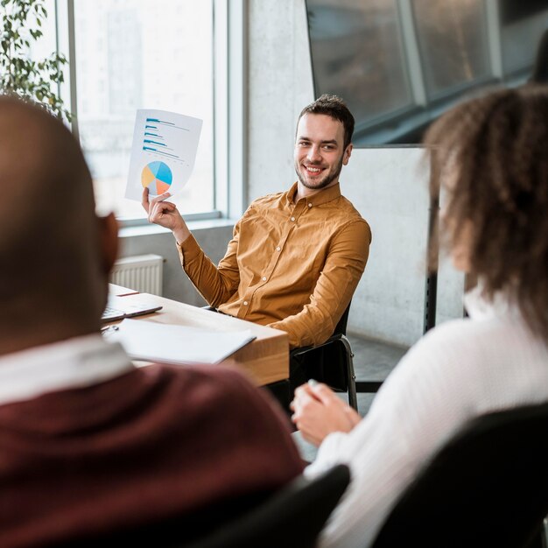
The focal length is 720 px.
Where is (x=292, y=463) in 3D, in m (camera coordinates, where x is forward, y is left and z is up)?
(0.71, -0.02, -0.19)

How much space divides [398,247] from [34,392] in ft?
12.9

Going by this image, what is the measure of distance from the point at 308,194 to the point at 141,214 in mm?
2487

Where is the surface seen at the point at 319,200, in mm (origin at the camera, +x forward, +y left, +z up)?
(2600, -165, 266)

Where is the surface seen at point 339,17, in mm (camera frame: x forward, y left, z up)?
(3932, -354, 1390)

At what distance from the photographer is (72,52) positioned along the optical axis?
14.0ft

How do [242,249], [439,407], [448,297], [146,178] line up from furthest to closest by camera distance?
[448,297]
[242,249]
[146,178]
[439,407]

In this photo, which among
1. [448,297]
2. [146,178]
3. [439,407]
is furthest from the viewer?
[448,297]

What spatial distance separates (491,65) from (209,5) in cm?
256

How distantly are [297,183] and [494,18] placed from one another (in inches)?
50.1

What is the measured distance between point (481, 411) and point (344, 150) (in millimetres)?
1944

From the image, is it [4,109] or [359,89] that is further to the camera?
[359,89]

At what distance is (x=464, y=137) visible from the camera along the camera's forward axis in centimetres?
95

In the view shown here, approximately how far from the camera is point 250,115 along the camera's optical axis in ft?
17.0

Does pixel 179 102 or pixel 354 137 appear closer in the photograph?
pixel 354 137

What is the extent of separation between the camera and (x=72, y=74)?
169 inches

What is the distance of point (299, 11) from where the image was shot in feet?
15.5

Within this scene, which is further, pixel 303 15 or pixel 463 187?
pixel 303 15

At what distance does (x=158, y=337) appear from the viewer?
171 cm

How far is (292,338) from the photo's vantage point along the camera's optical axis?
7.33ft

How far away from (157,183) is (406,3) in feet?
6.18

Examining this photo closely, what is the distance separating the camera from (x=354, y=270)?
2432 mm

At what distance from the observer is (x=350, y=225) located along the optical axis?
2.48 meters
